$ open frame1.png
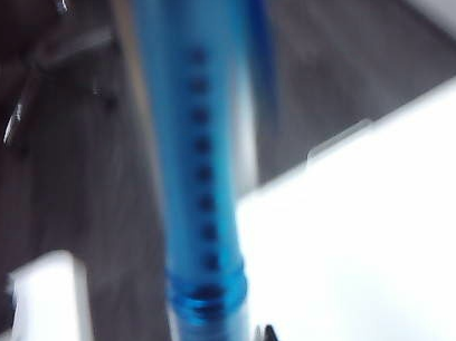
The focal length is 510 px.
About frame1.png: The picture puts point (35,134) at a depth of 2.09 meters.
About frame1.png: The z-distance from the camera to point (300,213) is 0.53 meters.
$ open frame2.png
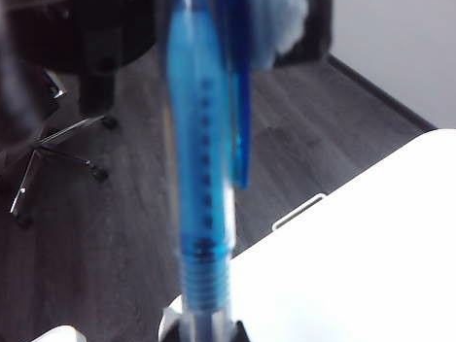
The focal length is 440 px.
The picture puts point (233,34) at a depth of 0.08 meters.
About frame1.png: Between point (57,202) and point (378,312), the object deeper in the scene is point (57,202).
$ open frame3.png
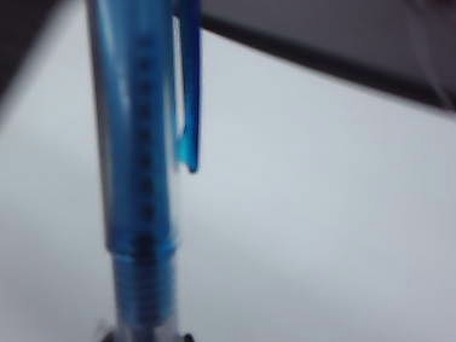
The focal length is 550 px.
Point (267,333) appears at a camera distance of 0.38 meters.
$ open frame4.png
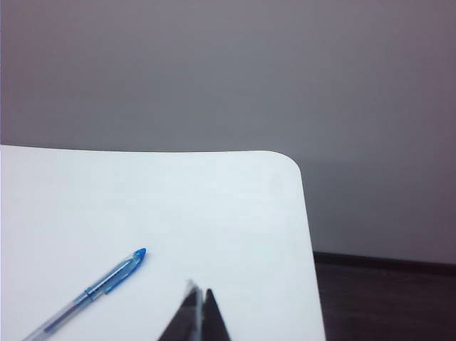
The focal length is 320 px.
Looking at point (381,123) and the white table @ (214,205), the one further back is point (381,123).
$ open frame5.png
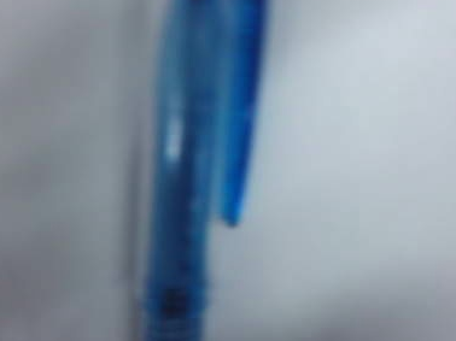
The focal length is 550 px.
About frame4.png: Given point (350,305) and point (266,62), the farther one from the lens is point (350,305).
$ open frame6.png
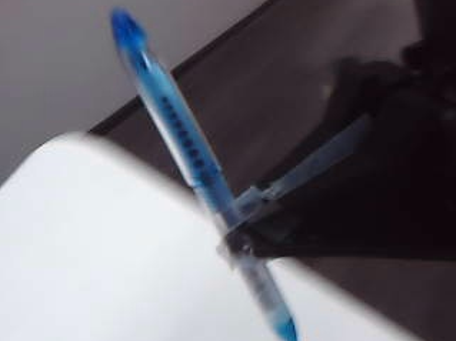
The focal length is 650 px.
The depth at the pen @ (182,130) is 0.20 meters.
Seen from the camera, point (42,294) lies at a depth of 0.51 meters.
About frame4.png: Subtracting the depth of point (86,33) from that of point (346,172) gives 0.17 meters.
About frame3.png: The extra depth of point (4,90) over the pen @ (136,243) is 1.41 meters.
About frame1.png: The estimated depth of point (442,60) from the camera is 1.42 meters.
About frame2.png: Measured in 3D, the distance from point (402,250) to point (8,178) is 2.39 meters.
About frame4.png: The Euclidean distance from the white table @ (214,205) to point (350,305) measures 0.90 meters.
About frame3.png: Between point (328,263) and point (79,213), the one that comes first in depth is point (328,263).
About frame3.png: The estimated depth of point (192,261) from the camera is 0.41 meters.
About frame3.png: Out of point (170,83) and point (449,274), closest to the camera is point (170,83).
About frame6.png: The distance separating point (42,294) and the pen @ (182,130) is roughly 0.35 meters.
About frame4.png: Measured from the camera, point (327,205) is 0.96 meters away.
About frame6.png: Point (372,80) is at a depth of 0.25 meters.
